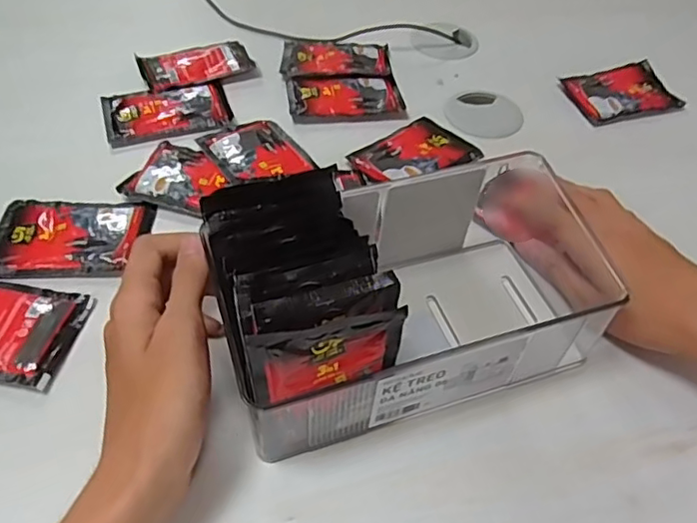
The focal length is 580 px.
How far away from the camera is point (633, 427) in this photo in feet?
1.093

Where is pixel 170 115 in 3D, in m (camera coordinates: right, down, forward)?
(-0.147, -0.121, 0.483)

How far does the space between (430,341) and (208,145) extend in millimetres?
236

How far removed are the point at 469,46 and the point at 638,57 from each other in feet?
0.524

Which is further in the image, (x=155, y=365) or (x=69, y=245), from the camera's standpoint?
(x=69, y=245)

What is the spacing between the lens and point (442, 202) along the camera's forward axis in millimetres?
395

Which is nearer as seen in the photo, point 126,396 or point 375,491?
point 126,396

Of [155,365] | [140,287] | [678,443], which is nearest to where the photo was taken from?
[155,365]

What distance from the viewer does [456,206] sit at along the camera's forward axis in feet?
1.300

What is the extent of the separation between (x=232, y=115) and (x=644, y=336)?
0.347 m

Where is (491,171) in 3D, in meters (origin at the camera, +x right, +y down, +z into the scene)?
(0.088, -0.056, 0.361)

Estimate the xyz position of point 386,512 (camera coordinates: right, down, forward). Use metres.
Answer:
(0.020, 0.128, 0.299)

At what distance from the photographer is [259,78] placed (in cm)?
53.0

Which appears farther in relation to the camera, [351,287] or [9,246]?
[9,246]

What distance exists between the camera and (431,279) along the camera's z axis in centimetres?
39.0

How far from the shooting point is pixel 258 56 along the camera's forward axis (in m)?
0.550

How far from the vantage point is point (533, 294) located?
0.388 m

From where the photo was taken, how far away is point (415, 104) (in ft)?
1.695

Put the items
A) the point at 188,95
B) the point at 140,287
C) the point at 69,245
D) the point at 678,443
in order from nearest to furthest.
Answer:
the point at 140,287 → the point at 678,443 → the point at 69,245 → the point at 188,95

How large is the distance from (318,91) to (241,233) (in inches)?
10.52

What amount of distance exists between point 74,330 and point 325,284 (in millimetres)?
176

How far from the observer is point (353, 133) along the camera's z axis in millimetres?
486

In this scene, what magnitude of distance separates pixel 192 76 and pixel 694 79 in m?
0.450
